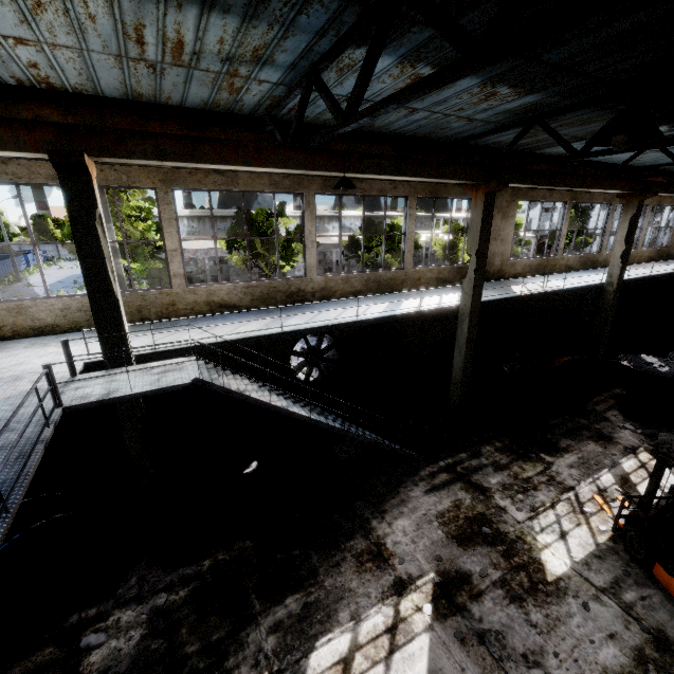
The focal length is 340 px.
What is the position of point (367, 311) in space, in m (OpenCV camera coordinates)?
(0.96, -0.81, 10.69)

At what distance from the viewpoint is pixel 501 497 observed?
343 inches

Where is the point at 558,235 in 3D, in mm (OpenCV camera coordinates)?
(11255, -5187, 17244)

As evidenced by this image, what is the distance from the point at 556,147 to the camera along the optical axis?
13.7 meters

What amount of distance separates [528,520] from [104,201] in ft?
52.9

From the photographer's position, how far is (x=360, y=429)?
9075 mm

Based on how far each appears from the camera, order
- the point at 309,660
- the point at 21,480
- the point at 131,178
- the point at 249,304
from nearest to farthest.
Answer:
the point at 21,480, the point at 309,660, the point at 131,178, the point at 249,304

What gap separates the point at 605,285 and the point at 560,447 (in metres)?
9.02

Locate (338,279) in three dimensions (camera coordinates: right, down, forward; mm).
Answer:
(29, -2020, 11924)

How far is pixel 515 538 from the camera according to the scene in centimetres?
762

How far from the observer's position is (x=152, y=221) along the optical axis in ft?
77.3

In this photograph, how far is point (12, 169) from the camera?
24.4 ft

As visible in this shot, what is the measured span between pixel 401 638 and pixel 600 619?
3.62 meters

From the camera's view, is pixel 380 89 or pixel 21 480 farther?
pixel 380 89

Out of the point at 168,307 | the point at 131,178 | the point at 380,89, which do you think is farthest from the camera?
the point at 168,307

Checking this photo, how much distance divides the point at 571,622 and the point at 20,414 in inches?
385

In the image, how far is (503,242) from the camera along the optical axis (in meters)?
15.3

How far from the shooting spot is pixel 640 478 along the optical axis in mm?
9333

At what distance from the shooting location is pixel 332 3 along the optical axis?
4711 millimetres

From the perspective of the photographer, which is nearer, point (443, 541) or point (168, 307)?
point (443, 541)

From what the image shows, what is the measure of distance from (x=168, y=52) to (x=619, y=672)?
1268 cm

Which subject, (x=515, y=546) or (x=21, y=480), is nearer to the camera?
(x=21, y=480)

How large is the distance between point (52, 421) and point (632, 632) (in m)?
10.1
